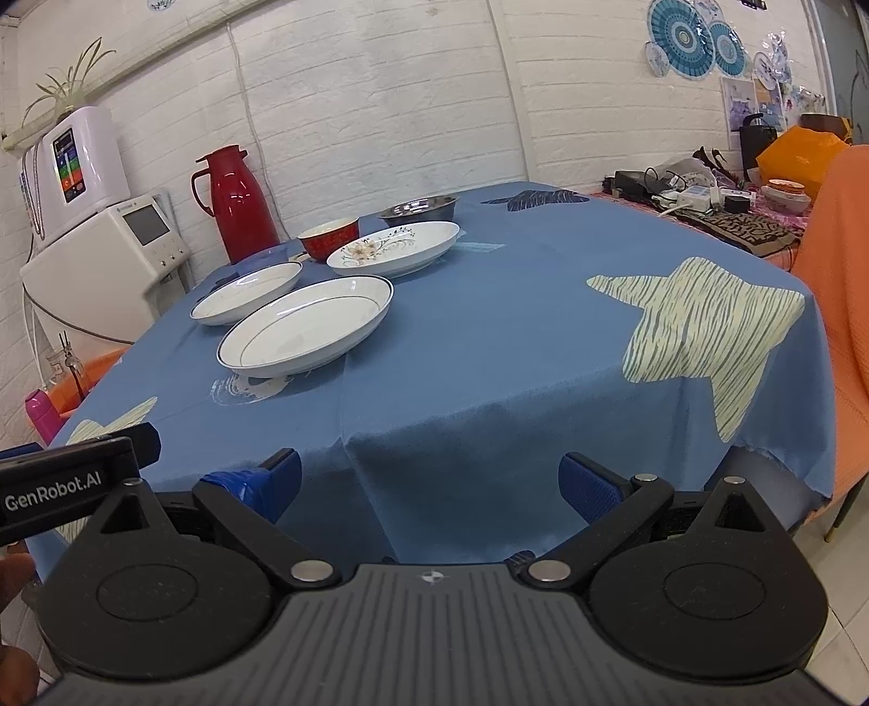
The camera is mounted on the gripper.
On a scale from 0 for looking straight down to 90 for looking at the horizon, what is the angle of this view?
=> around 60 degrees
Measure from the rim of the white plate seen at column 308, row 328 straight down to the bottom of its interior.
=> around 25 mm
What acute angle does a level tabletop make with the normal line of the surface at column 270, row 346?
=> around 81 degrees
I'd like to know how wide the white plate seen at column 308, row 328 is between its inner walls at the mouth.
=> around 170 mm
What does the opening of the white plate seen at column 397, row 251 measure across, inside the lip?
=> around 174 mm
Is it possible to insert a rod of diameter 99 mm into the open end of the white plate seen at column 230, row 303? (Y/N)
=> Y
